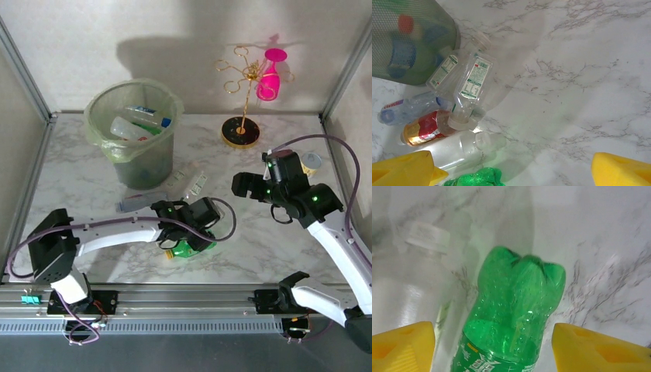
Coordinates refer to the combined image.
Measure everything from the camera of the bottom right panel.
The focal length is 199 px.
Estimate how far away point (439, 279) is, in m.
0.173
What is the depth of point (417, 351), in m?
0.077
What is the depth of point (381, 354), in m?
0.072
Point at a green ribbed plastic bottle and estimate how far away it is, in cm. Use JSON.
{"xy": [513, 312], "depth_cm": 12.8}
